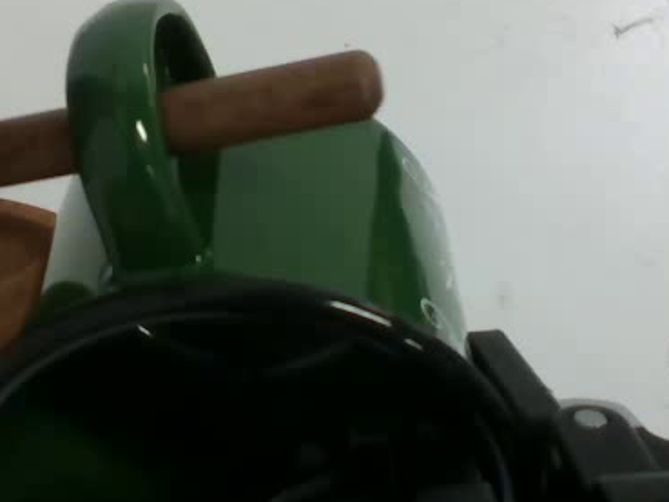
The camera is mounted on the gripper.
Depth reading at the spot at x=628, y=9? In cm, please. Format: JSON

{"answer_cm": 44.7}

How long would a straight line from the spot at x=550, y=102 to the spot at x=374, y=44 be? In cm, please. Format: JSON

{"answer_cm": 6.8}

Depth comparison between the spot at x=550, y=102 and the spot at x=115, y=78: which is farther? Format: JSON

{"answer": "spot at x=550, y=102"}

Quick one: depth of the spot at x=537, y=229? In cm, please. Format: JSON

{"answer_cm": 37.2}

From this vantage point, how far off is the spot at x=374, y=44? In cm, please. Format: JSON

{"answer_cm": 39.4}

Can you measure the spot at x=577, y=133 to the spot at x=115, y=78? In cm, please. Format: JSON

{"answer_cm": 28.2}

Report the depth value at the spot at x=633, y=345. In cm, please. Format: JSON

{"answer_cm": 35.9}

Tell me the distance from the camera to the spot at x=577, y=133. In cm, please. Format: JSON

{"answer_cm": 40.2}

